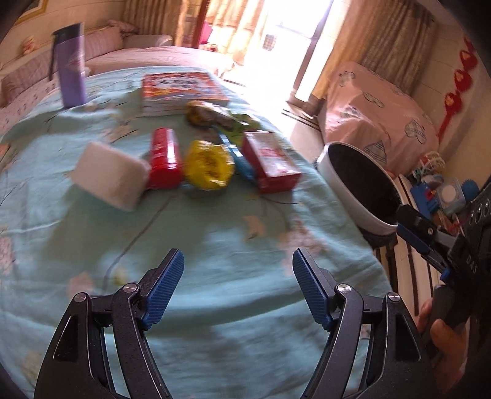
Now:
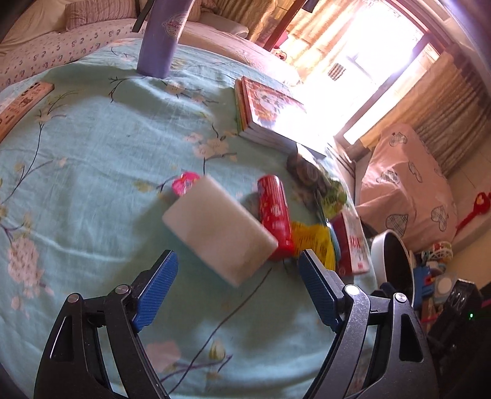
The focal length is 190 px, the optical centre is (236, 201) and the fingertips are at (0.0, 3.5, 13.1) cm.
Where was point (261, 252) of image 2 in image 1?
[133, 173]
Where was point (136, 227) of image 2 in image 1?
[65, 199]
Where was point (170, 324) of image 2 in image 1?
[83, 258]
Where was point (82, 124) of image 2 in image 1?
[31, 157]
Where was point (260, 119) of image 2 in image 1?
[155, 96]
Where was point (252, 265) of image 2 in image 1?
[128, 185]
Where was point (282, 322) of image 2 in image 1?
[189, 244]
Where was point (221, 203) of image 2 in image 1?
[99, 152]
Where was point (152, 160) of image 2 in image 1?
[74, 157]
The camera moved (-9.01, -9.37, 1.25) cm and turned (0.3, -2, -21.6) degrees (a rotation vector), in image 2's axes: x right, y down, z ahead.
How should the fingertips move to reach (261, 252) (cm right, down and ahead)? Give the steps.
In image 1: (133, 173)
Lens distortion: too large to triangulate
Depth by eye ≈ 14.0 cm
Right of the camera = (x - centre x) * depth / focal length = (261 - 236) * 14.0 / 190 = 1.8 cm
Down from the camera = (y - centre y) * depth / focal length = (252 - 201) * 14.0 / 190 = 3.8 cm
From the fingertips = (right, down, depth) - fingertips = (1.8, 3.8, 14.0) - (0.0, 3.5, 13.1) = (1.8, 0.3, 0.9) cm
Between the fingers? maybe
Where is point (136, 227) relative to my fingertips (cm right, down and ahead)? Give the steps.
In image 1: (65, 199)
Lens distortion: too large to triangulate
Depth by eye ≈ 14.2 cm
Right of the camera ≈ -8.3 cm
Down from the camera ≈ 2.1 cm
From the fingertips = (right, down, depth) - fingertips = (-8.3, 2.1, 14.2) - (0.0, 3.5, 13.1) = (-8.3, -1.4, 1.1) cm
Between the fingers? no
